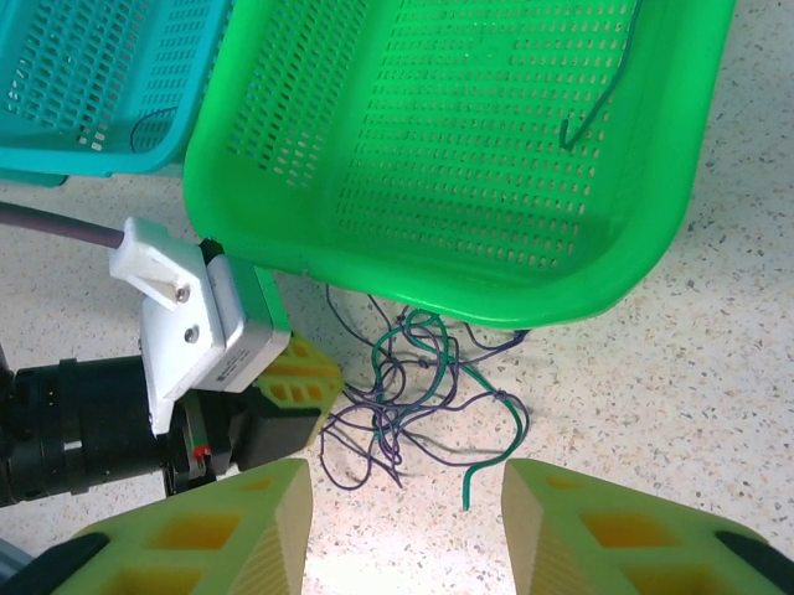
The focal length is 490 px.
Given the gripper's current pointing direction, how far ahead of the fingertips is the basket at [521, 304]? Use centimeters.

roughly 10.3 cm

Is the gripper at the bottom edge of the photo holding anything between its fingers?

No, nothing

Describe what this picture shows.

A robot's wrist camera looks down at a speckled surface with a tangle of purple and green cords, a green plastic basket, part of a blue one, and another robot arm coming in from the left.

Is the basket at [521, 304] right of the gripper or left of it?

right

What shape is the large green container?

Rectangular with rounded corners

